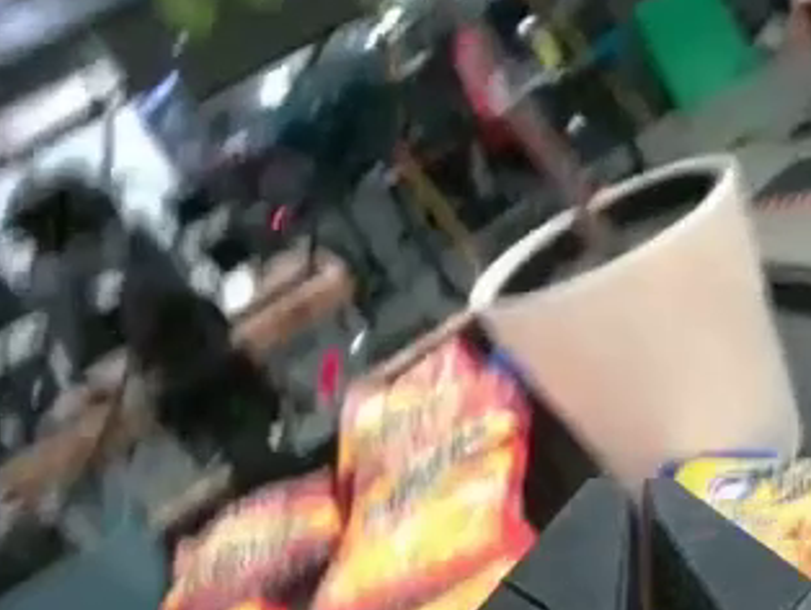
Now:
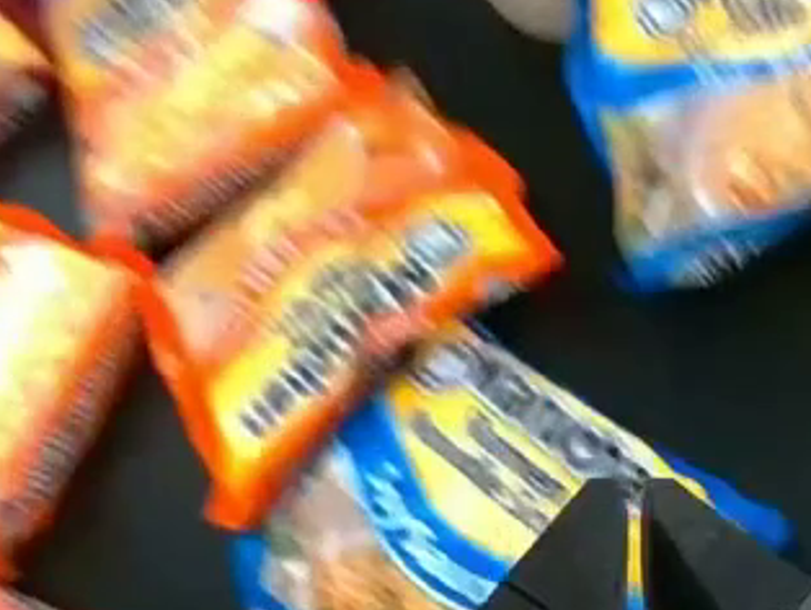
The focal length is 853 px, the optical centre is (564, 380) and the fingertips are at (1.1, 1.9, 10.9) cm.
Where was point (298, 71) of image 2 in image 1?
[478, 527]
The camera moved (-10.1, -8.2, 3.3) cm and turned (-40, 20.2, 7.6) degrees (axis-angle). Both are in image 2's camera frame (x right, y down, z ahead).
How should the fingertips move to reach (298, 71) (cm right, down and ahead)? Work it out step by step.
Same point in image 1: (478, 527)
Lens distortion: small
Corrected for the turn = (478, 527) rotated by (40, -20.2, -7.6) degrees = (76, -103)
Parallax in x = 76 − 298 = -222 px
Pixels from centre = 76 − 564 = -488 px
Depth = (focal length × move right − pixels from centre × move ahead) / parallax = (853 × (-10.1) − (-488) × 3.3) / (-222) = (-8615.3 − (-1610.4)) / (-222) = -7004.9 / (-222) = 31.6 cm
Right of the camera = (x − centre x) × depth / focal length = (298 − 564) × 31.6 / 853 = -9.9 cm
Down from the camera = (y − centre y) × depth / focal length = (71 − 380) × 31.6 / 853 = -11.4 cm
Offset = (right, down, depth) − fingertips = (-9.9, -11.4, 31.6) − (1.1, 1.9, 10.9) = (-11.0, -13.3, 20.7) cm
Would the fingertips close on that exact spot? no
